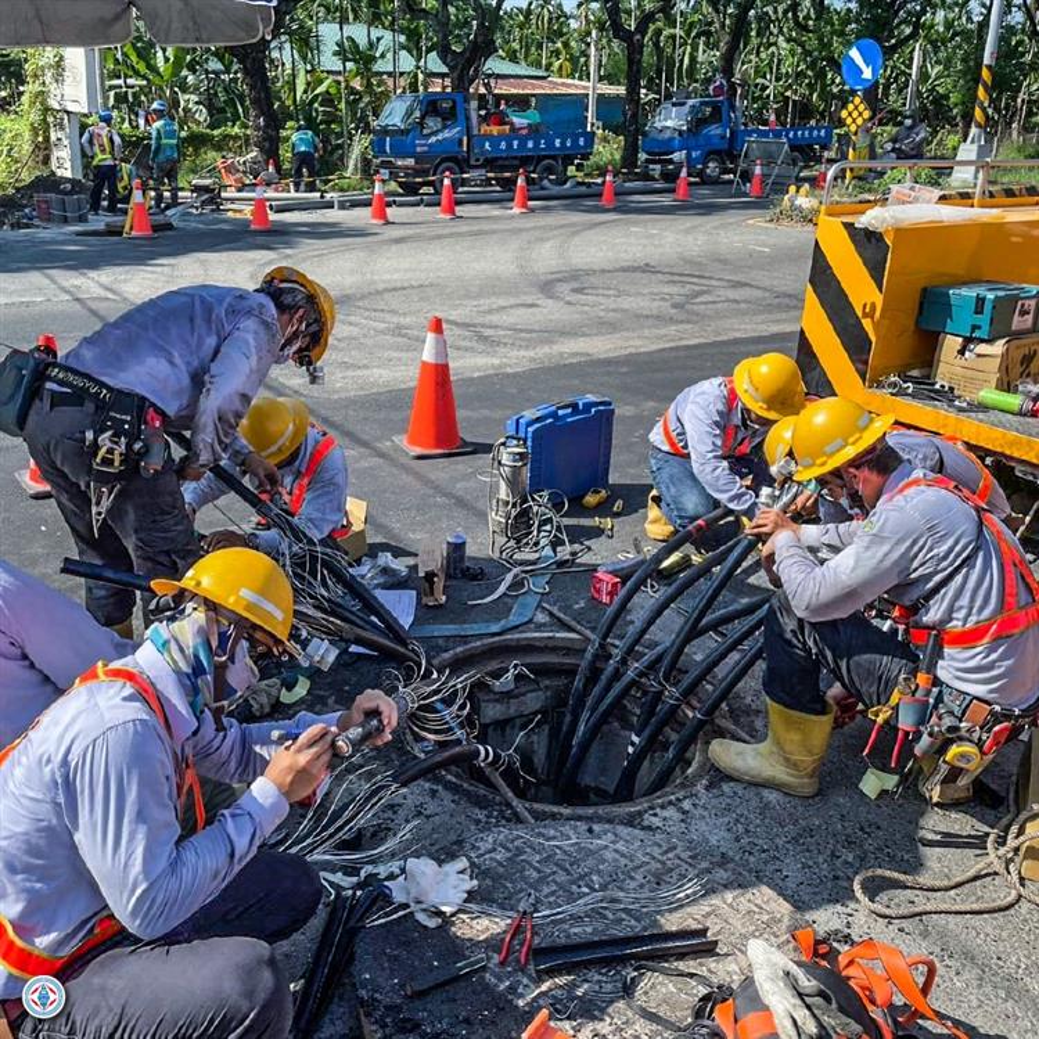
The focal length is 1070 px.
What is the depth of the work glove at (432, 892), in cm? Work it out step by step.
Edge pixels: (388, 885), (476, 885)
Actual size: about 26.9 cm
Apparent size = 476 - 388 = 88 px
Distance from the camera = focal length * actual size / apparent size = 1070 * 26.9 / 88 = 327.1 cm
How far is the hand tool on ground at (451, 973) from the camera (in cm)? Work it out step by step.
Edge pixels: (405, 993), (488, 960)
Actual size: about 24.2 cm
Apparent size = sqrt((488 - 405)^2 + (993 - 960)^2) = 89 px
Distance from the camera = focal length * actual size / apparent size = 1070 * 24.2 / 89 = 290.9 cm
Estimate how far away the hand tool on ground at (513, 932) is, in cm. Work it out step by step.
Edge pixels: (531, 905), (519, 965)
Actual size: about 17.2 cm
Apparent size = sqrt((531 - 519)^2 + (965 - 905)^2) = 61 px
Distance from the camera = focal length * actual size / apparent size = 1070 * 17.2 / 61 = 301.7 cm
